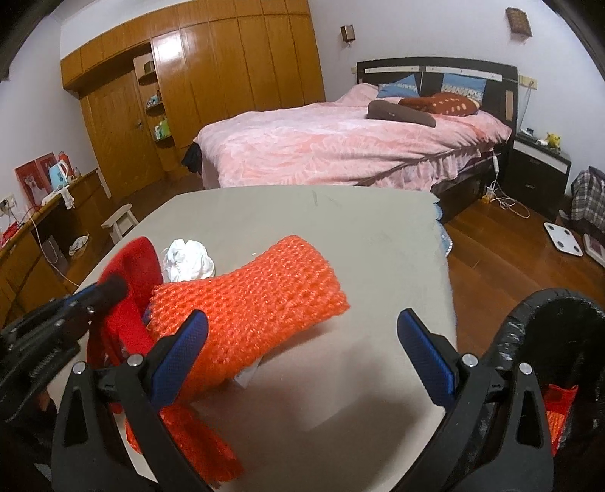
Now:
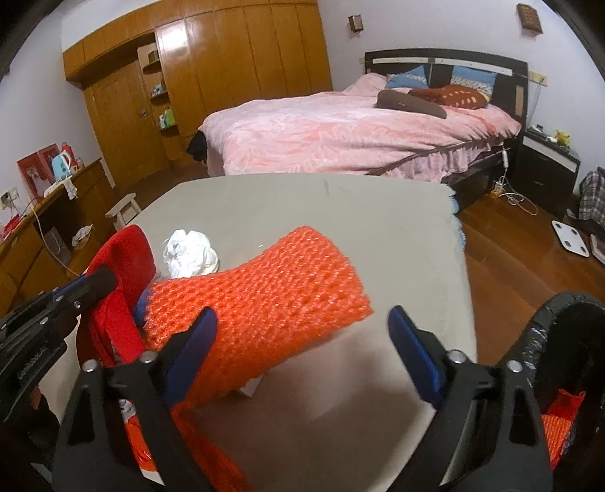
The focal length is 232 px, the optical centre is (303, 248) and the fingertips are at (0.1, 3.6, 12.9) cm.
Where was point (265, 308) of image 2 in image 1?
[257, 305]
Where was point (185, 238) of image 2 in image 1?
[184, 247]
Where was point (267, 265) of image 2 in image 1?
[259, 269]
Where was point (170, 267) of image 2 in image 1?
[170, 274]
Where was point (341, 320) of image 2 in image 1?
[321, 313]
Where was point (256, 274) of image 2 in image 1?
[249, 278]
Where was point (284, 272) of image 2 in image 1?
[273, 274]
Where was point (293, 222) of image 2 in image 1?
[283, 232]
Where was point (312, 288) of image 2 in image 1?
[296, 286]
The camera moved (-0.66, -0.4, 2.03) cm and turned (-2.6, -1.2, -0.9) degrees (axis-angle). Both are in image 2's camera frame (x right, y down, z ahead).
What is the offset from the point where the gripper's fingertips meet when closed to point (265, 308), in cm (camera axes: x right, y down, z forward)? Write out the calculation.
Same point in image 1: (257, 305)
Lens distortion: small
Without the rotation = (257, 305) rotated by (2.6, 1.2, 0.9) degrees = (262, 293)
Parallax in y = 293 - 308 = -15 px
Pixels from centre = 293 - 248 = 45 px
Depth = (focal length * move down - pixels from centre * move ahead) / parallax = (232 * (-0.4) - 45 * 2.03) / (-15) = (-92.8 - 91.35) / (-15) = -184.15 / (-15) = 12.3 cm
Right of the camera = (x - centre x) * depth / focal length = (265 - 303) * 12.3 / 232 = -2.0 cm
Down from the camera = (y - centre y) * depth / focal length = (308 - 248) * 12.3 / 232 = 3.2 cm
From the fingertips = (right, down, depth) - fingertips = (-2.0, 3.2, 12.3) - (0.1, 3.6, 12.9) = (-2.1, -0.4, -0.6) cm
Between the fingers? maybe
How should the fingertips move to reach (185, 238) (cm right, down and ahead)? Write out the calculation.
Same point in image 1: (184, 247)
Lens distortion: small
Without the rotation = (184, 247) rotated by (2.6, 1.2, 0.9) degrees = (190, 235)
Parallax in x = 190 - 185 = 5 px, too small to triangulate
Depth ~ 22.3 cm
Right of the camera ~ -12.5 cm
Down from the camera ~ -1.1 cm
From the fingertips = (right, down, depth) - fingertips = (-12.5, -1.1, 22.3) - (0.1, 3.6, 12.9) = (-12.6, -4.7, 9.4) cm
Between the fingers? no
